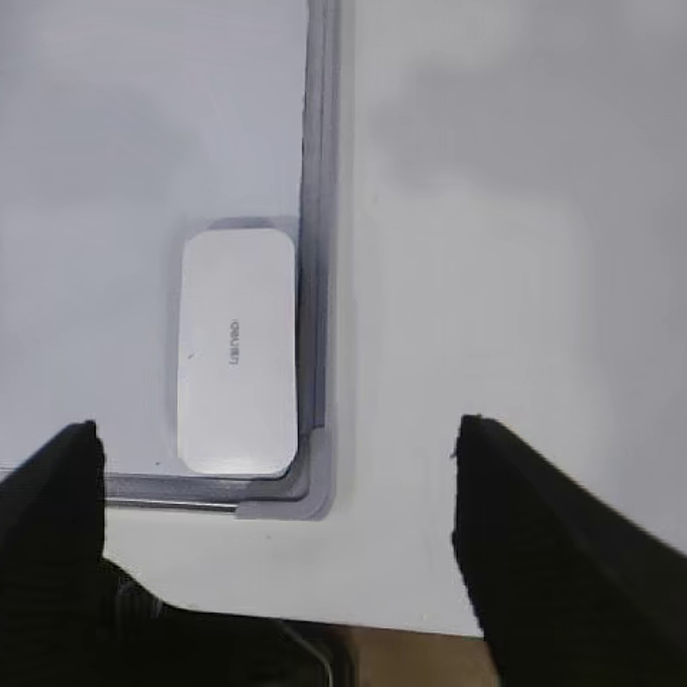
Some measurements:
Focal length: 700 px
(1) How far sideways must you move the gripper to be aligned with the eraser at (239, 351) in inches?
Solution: 0.6 left
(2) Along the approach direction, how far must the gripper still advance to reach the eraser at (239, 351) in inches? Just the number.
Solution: 9.5
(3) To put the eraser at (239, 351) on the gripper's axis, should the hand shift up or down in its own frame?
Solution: down
